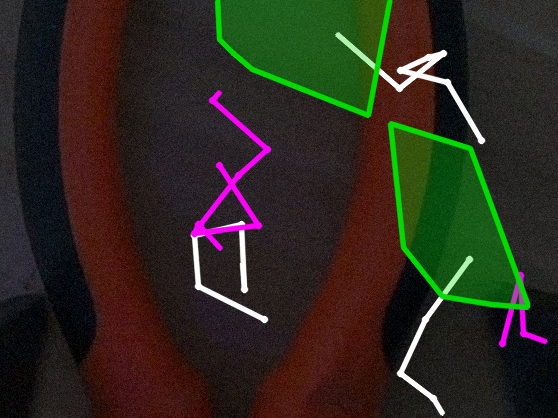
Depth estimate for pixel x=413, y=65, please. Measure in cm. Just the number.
9.7

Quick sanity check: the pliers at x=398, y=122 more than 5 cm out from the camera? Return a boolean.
True

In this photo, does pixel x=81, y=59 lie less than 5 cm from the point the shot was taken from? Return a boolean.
False

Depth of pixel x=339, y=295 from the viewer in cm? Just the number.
9.6

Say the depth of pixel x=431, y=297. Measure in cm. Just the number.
11.0

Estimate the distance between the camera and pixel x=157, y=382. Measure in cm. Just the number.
9.2

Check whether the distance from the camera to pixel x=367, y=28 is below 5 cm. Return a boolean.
False

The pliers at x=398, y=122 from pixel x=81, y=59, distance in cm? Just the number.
4.2

